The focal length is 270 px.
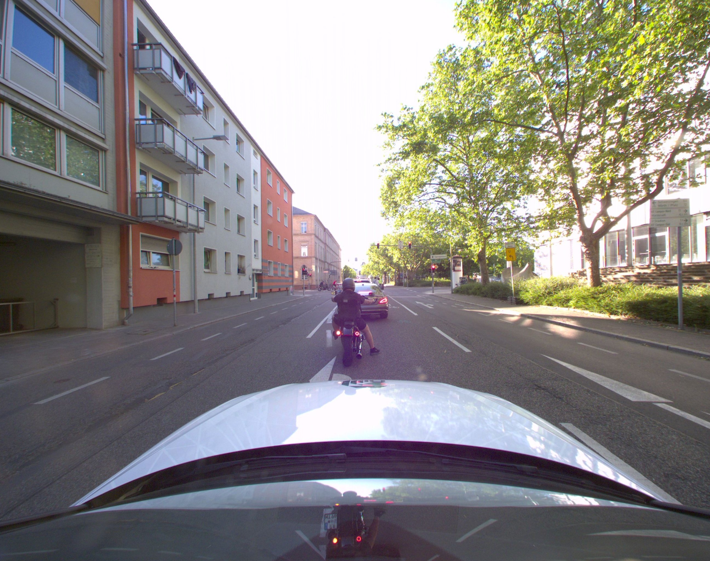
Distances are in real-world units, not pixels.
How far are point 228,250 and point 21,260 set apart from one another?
8516 millimetres

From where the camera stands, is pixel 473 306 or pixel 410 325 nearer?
pixel 410 325

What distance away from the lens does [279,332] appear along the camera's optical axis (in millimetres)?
8207

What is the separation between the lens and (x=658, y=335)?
264 inches

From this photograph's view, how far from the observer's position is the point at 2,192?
232 inches

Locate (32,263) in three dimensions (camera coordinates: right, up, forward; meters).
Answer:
(-11.18, 0.51, 9.08)

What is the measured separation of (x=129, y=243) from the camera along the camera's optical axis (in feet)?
31.4

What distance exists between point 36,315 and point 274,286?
1614 centimetres

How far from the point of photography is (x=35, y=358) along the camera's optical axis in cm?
574

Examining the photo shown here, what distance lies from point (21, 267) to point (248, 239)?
11487 millimetres

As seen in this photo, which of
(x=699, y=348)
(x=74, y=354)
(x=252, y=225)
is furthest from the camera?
(x=252, y=225)

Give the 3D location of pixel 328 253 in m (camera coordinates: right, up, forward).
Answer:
(-7.73, 6.01, 64.45)

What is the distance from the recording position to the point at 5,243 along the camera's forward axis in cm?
908

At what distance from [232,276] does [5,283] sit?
909cm

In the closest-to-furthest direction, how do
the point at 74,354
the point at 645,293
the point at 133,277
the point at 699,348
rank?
the point at 699,348 < the point at 74,354 < the point at 645,293 < the point at 133,277

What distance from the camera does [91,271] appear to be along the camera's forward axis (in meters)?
8.88

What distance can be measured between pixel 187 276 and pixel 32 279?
475 centimetres

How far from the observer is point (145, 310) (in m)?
10.6

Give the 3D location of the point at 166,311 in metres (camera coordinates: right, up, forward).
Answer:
(-8.52, -1.42, 11.71)

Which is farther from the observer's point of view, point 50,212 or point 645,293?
point 645,293

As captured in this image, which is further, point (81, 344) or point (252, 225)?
point (252, 225)

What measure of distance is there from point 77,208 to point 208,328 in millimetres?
4857

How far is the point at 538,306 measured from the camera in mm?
13109
